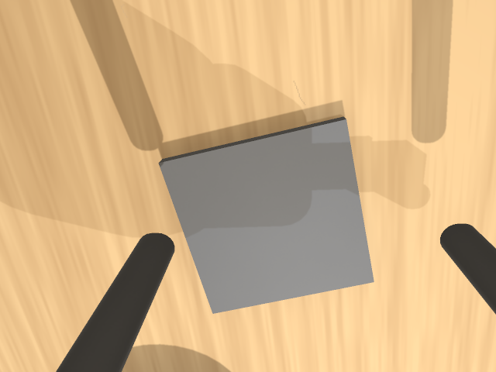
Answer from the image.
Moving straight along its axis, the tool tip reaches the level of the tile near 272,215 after 0.023 metres.
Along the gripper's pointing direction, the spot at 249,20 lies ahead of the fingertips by 0.029 metres.
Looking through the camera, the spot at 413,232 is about 0.162 metres away.
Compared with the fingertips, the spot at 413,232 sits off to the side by 0.048 metres right.
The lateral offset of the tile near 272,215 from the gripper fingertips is 0.012 metres left.
